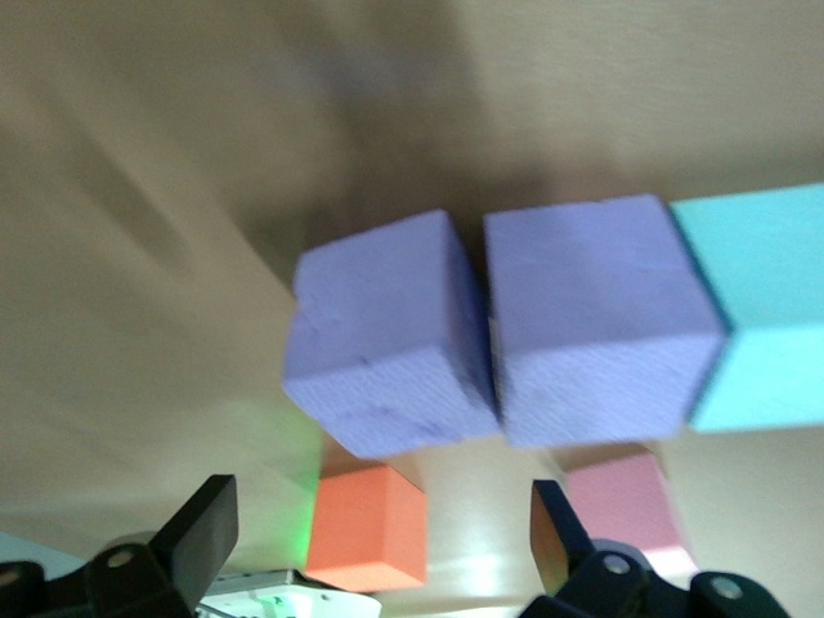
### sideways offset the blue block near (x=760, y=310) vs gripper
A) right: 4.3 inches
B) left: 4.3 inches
A

